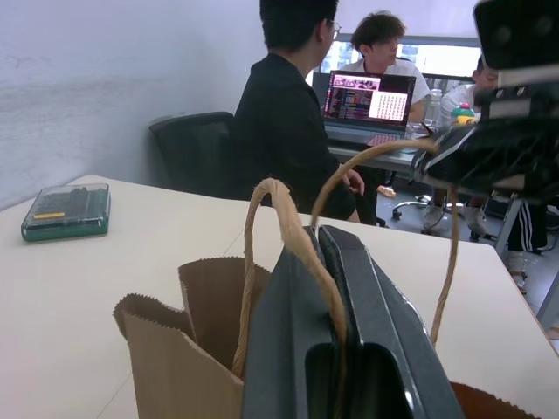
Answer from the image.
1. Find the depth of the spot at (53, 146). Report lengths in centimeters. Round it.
About 82 centimeters.
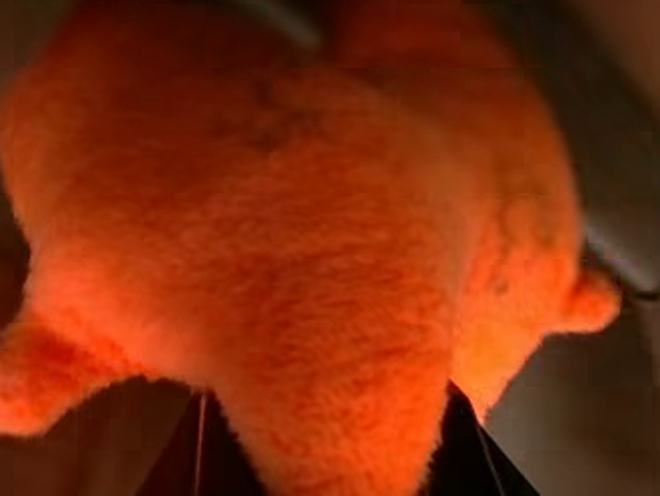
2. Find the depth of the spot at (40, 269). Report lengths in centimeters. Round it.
About 9 centimeters.
